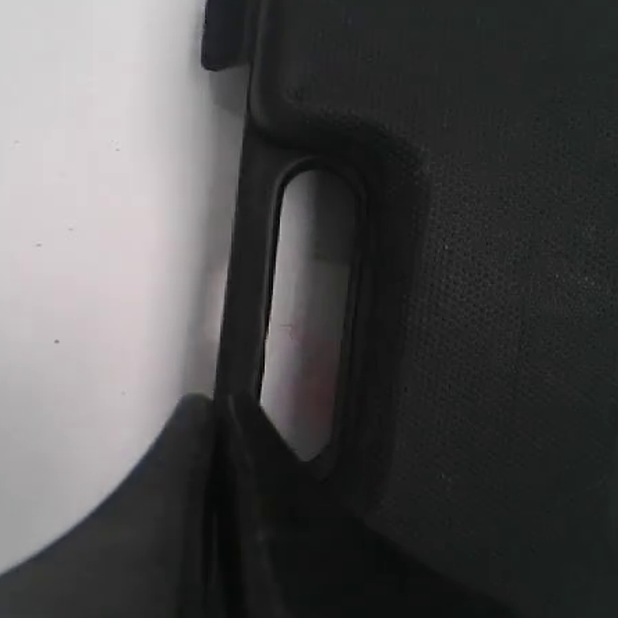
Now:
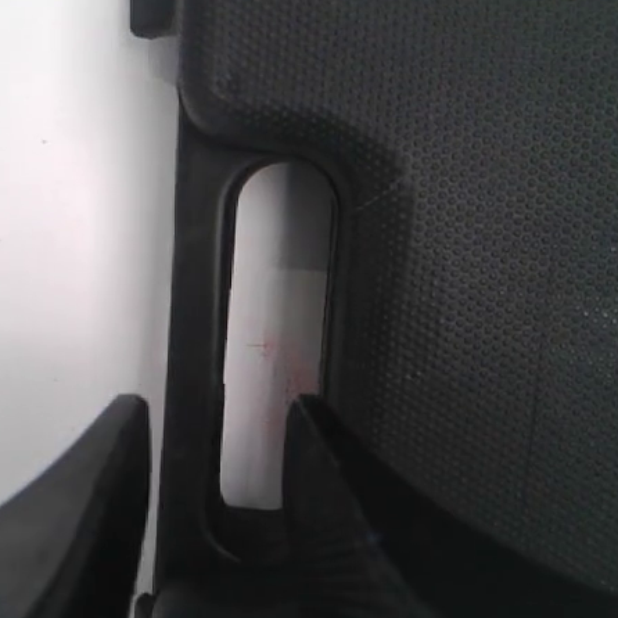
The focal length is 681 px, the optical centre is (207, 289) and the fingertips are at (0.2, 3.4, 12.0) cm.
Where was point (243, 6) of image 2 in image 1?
[309, 29]
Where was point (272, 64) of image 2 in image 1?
[329, 76]
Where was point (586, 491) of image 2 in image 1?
[562, 415]
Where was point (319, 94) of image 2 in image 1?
[363, 101]
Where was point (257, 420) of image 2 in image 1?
[285, 386]
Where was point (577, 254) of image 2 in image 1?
[551, 226]
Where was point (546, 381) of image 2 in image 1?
[528, 327]
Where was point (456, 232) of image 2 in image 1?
[462, 210]
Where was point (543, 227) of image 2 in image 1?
[527, 205]
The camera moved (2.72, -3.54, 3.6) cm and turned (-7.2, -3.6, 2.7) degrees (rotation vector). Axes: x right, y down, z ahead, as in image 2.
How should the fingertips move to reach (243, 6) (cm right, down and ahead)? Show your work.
In image 1: (309, 29)
Lens distortion: small
Without the rotation = (309, 29) rotated by (7.2, 3.6, -2.7) degrees = (345, -84)
Disparity in x = 345 - 243 = 102 px
Pixels from centre = 345 - 207 = 138 px
Depth = (focal length × move right - pixels from centre × move ahead) / disparity = (681 × 2.72 - 138 × 3.6) / 102 = (1852.32 - 496.8) / 102 = 1355.52 / 102 = 13.3 cm
Right of the camera = (x - centre x) × depth / focal length = (243 - 207) × 13.3 / 681 = 0.7 cm
Down from the camera = (y - centre y) × depth / focal length = (6 - 289) × 13.3 / 681 = -5.5 cm
From the fingertips = (right, down, depth) - fingertips = (0.7, -5.5, 13.3) - (0.2, 3.4, 12.0) = (0.5, -8.9, 1.3) cm
Between the fingers? no
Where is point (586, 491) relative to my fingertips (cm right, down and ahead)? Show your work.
In image 1: (562, 415)
Lens distortion: small
Without the rotation = (562, 415) rotated by (7.2, 3.6, -2.7) degrees = (617, 313)
Disparity in y = 313 - 491 = -178 px
Pixels from centre = 313 - 289 = 24 px
Depth = (focal length × move down - pixels from centre × move ahead) / disparity = (681 × (-3.54) - 24 × 3.6) / (-178) = (-2410.74 - 86.4) / (-178) = -2497.14 / (-178) = 14.0 cm
Right of the camera = (x - centre x) × depth / focal length = (586 - 207) × 14.0 / 681 = 7.8 cm
Down from the camera = (y - centre y) × depth / focal length = (491 - 289) × 14.0 / 681 = 4.2 cm
From the fingertips = (right, down, depth) - fingertips = (7.8, 4.2, 14.0) - (0.2, 3.4, 12.0) = (7.6, 0.8, 2.0) cm
Between the fingers? no
